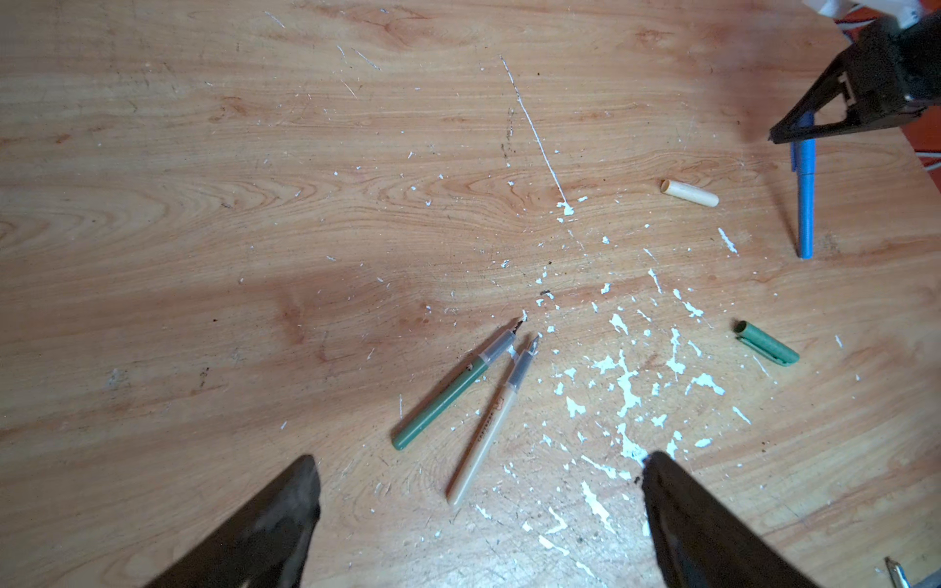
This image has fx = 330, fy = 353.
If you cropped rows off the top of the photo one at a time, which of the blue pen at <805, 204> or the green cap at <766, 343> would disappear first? the blue pen
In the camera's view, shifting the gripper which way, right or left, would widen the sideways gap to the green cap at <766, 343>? left
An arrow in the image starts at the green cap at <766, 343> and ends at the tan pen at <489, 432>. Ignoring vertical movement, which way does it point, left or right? left
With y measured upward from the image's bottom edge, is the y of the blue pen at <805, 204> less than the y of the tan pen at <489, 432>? no
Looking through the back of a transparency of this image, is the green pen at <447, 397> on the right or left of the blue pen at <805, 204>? right
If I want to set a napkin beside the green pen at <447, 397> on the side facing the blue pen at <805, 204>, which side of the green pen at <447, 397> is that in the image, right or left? right
